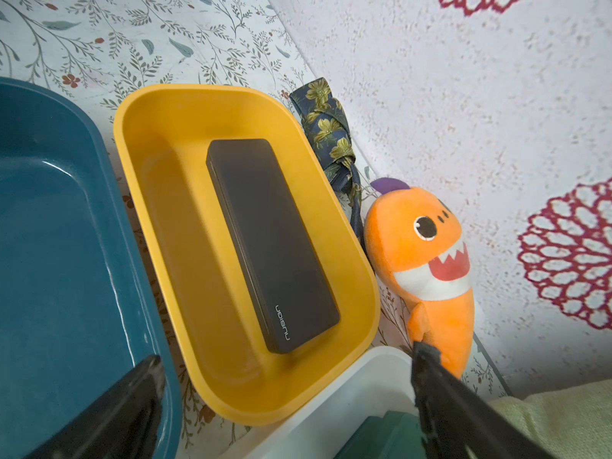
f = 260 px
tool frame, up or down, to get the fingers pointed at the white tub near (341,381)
The gripper should go down.

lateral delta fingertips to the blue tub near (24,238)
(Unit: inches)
Best guess: 7.5 inches to the left.

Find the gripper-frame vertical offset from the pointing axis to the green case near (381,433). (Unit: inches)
Move the gripper 5.7 inches down.

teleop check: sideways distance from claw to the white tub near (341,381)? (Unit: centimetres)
Just about 3.6 centimetres to the right.

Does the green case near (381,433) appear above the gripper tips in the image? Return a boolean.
False.

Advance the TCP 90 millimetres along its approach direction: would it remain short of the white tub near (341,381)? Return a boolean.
False

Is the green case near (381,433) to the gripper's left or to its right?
right

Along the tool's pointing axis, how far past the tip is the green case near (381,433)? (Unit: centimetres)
5.4 centimetres forward.

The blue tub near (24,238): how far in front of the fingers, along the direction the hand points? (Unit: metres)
The blue tub near (24,238) is 0.095 metres ahead.

